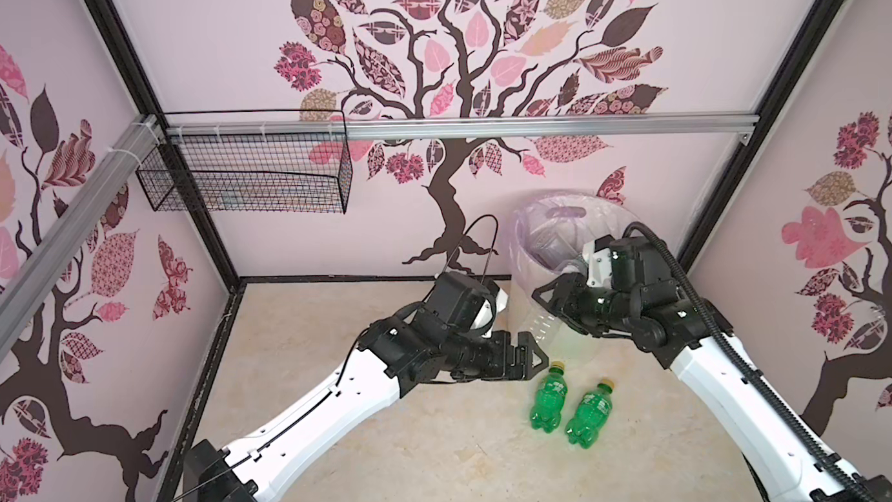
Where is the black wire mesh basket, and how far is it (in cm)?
(286, 154), 95.0 cm
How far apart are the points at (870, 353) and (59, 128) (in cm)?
128.5
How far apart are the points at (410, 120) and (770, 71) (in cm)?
69.5
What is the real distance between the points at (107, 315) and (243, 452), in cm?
55.0
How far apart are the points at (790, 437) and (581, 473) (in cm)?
50.1
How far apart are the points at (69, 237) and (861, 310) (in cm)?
121.3
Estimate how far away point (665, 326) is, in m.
0.53
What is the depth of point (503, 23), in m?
0.82
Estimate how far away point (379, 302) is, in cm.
118.8
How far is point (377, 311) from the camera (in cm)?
116.4
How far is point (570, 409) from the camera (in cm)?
98.2
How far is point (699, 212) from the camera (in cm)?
113.8
